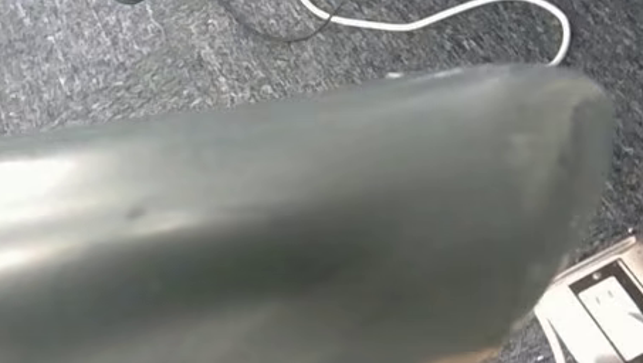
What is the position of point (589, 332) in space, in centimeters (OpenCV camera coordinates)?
(25.9, 14.8, 63.6)

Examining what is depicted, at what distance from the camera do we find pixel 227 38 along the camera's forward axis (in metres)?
0.887

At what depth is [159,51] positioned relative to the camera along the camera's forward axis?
2.966ft

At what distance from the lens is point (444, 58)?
79.3 centimetres

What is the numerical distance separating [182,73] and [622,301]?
2.019ft

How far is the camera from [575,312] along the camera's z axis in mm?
644

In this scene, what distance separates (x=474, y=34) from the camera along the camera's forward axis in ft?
2.613

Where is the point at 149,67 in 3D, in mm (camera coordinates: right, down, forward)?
(-257, -171, 897)

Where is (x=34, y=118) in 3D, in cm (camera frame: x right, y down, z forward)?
(-44.1, -9.8, 89.8)

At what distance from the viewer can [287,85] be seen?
83.0cm

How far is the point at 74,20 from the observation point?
959 mm

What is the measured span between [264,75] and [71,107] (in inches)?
11.97

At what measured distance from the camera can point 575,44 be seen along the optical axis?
2.496ft

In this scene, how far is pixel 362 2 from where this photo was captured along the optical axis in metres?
0.839
